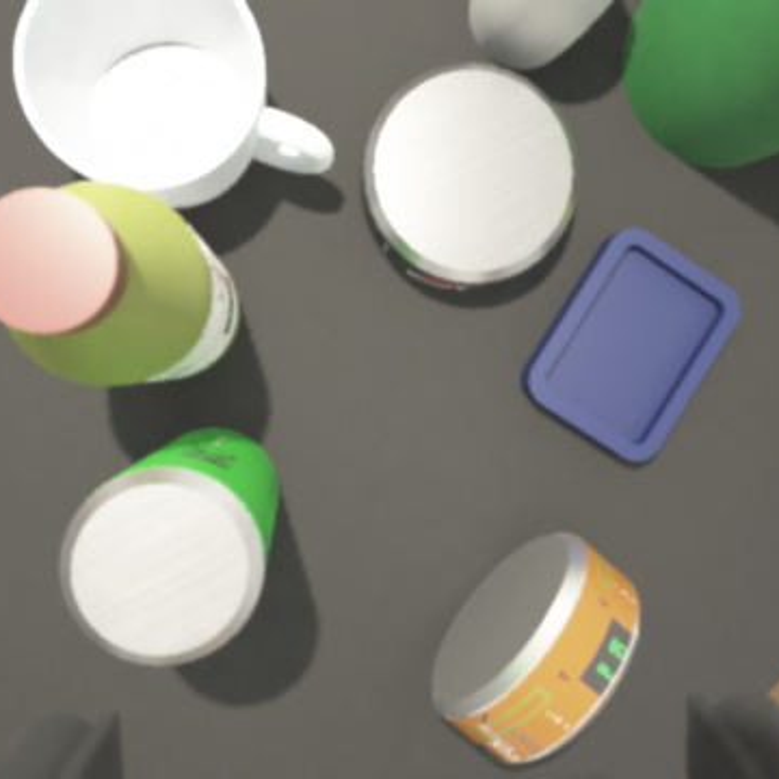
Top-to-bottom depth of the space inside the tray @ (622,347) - 0.8cm
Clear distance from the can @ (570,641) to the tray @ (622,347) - 4.3cm
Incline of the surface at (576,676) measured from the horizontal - 6°
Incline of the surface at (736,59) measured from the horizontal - 88°
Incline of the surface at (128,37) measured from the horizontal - 79°
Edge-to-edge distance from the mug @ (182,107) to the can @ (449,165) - 1.3cm
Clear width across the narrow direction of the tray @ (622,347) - 5.2cm
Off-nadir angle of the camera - 6°
